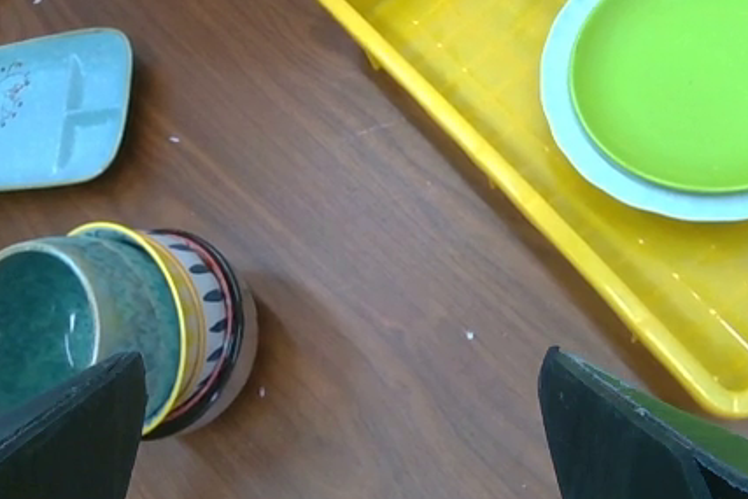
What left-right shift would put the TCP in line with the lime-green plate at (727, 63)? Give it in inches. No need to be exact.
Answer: Something like 8in right.
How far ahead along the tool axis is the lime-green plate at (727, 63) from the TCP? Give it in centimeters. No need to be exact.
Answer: Something like 25cm.
